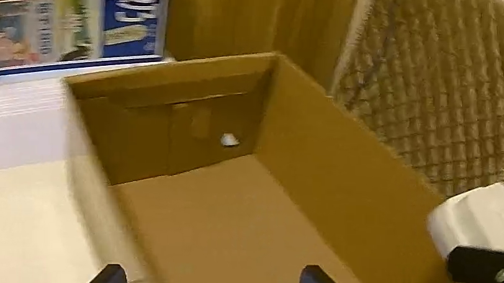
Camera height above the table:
0.325 meters.
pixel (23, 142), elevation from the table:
0.000 meters.
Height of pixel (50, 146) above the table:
0.000 meters.
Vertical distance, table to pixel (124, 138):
0.062 meters.
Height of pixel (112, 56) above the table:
0.015 meters.
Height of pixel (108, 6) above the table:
0.092 meters.
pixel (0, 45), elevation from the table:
0.046 meters.
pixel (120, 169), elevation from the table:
0.025 meters.
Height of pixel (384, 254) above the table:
0.055 meters.
